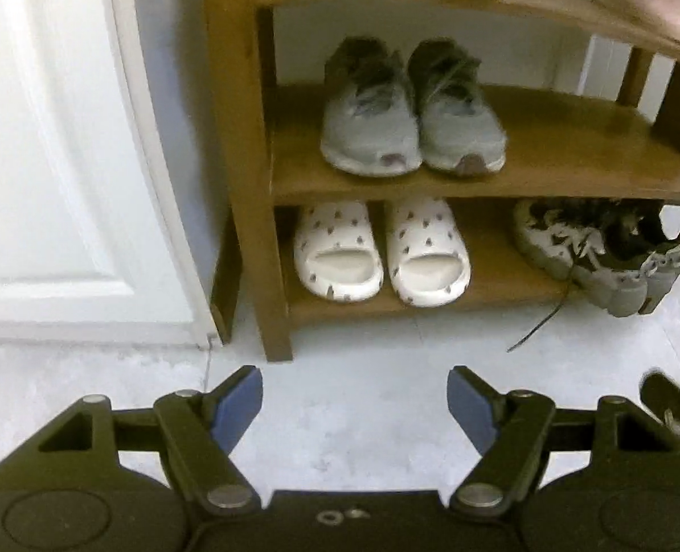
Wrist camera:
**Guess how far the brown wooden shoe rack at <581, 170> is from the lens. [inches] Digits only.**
17.2

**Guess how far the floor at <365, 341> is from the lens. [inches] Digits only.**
24.2

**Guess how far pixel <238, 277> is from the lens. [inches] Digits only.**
27.4

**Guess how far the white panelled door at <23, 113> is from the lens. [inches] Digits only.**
11.8

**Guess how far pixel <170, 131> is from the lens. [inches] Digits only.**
15.4

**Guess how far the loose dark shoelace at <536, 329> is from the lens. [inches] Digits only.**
24.5

